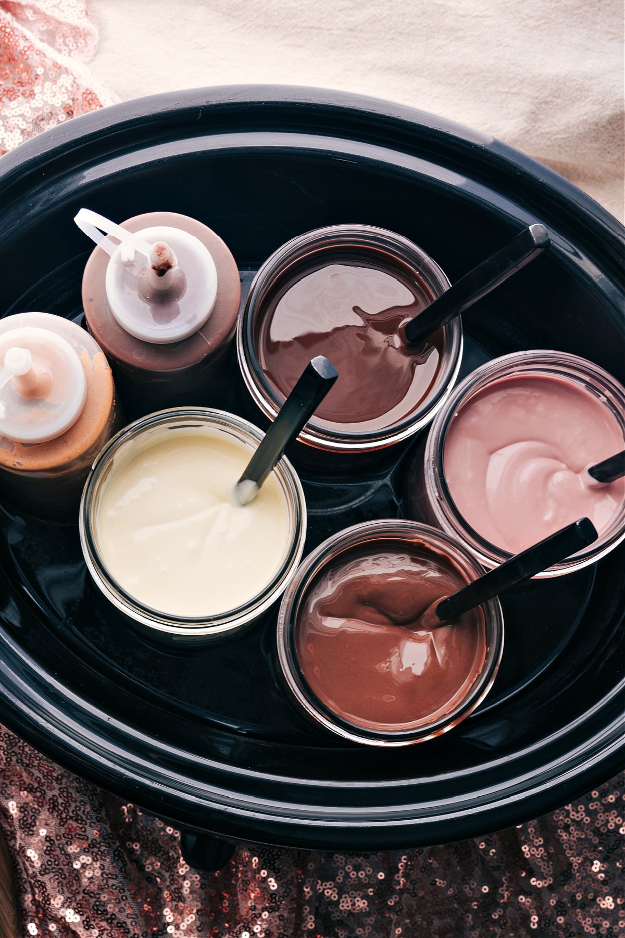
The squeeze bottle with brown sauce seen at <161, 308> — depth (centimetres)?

It's 38.9 cm away.

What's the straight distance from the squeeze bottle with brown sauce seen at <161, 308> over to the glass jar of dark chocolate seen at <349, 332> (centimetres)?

The distance is about 7.7 cm.

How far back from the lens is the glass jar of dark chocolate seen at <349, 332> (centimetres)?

The glass jar of dark chocolate seen at <349, 332> sits about 42.8 cm away.

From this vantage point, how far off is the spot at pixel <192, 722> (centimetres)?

Estimated at 42.6 cm.

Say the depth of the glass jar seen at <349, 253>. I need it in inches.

Its depth is about 17.3 in.

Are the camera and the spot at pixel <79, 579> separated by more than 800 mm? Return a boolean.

false

